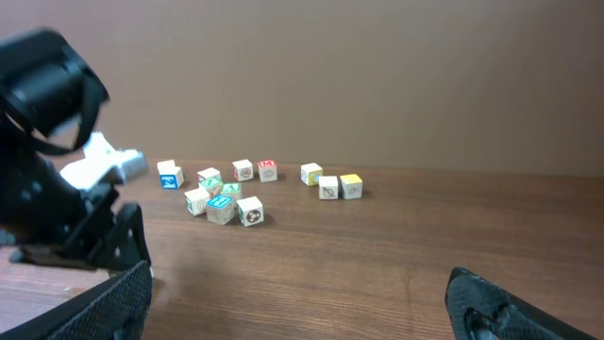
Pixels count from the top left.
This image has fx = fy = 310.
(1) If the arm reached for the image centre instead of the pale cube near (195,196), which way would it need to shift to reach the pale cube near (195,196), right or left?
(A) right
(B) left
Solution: (B) left
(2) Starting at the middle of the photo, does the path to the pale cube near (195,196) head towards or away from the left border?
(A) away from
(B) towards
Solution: (B) towards
